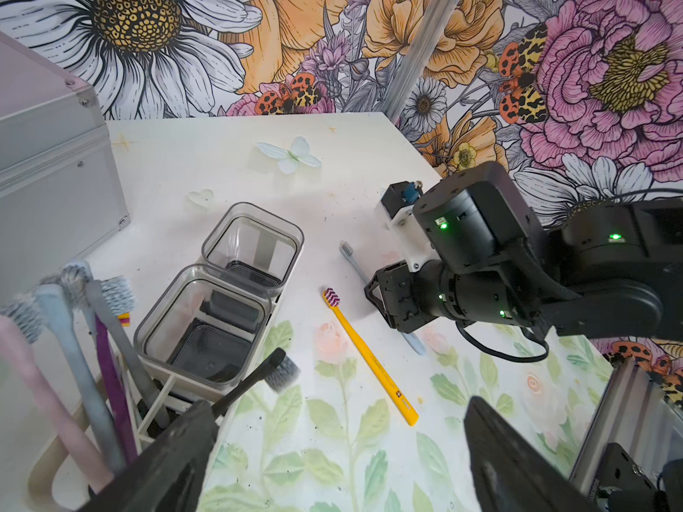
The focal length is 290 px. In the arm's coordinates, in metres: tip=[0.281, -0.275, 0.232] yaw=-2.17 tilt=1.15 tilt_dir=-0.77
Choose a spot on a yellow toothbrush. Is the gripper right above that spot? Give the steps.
Yellow toothbrush: pixel (329, 295)
Going straight down, the gripper lands at: (256, 465)
Error right in the picture ≈ 0.062 m
Error up in the picture ≈ 0.172 m
Picture right, in the arm's axes = (cos(yaw), sin(yaw)) = (cos(-2.17), sin(-2.17)) = (-0.564, -0.826)
Picture up, in the arm's axes = (-sin(yaw), cos(yaw)) = (0.826, -0.564)
Move = error right × picture right + error up × picture up = 0.062 × (-0.564, -0.826) + 0.172 × (0.826, -0.564) = (0.107, -0.148) m
Goal = tip + move = (0.281, -0.275) + (0.107, -0.148) = (0.388, -0.423) m
Length of the move = √(0.107² + (-0.148)²) = 0.183 m
Lined up (within 0.02 m)? 0.183 ≥ 0.02, so no
